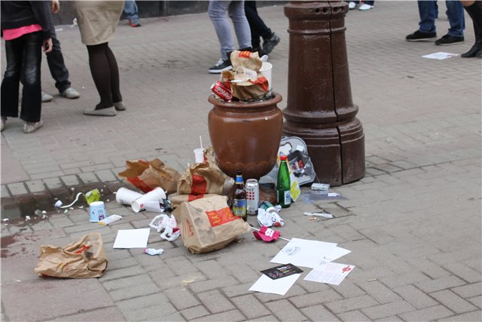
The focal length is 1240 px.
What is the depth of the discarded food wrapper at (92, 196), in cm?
911.0
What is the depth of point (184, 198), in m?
8.66
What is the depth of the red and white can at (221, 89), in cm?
850.0
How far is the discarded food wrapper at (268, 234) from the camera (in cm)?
793.5
